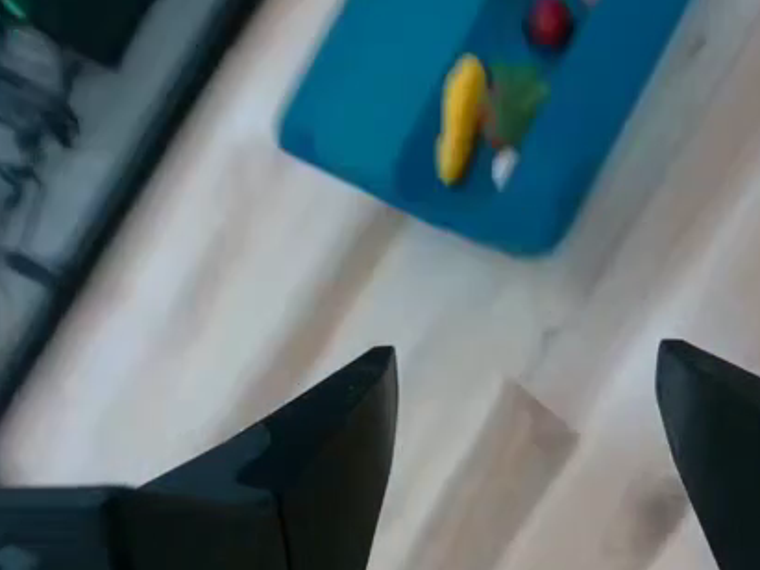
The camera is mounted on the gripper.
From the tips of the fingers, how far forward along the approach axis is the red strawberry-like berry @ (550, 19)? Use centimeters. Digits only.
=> 19.4
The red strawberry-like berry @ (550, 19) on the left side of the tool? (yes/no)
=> No
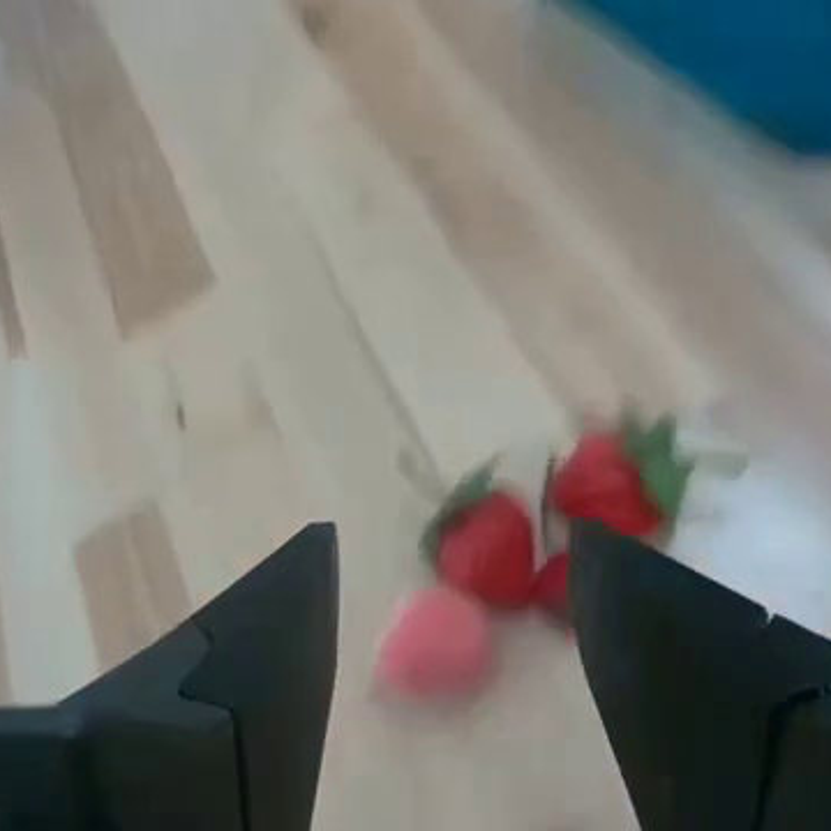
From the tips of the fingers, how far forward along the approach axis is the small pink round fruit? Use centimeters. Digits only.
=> 6.4
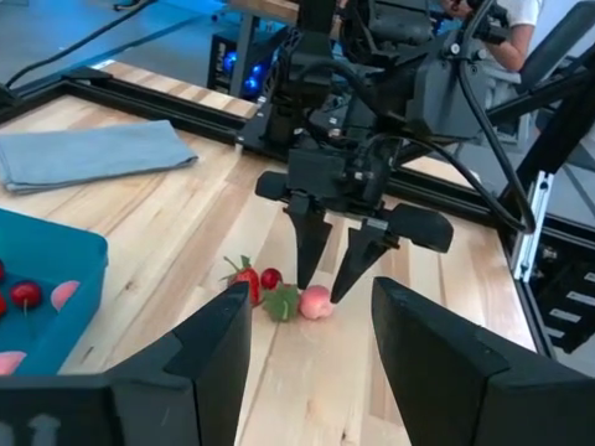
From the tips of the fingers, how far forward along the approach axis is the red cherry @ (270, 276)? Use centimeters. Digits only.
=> 26.9
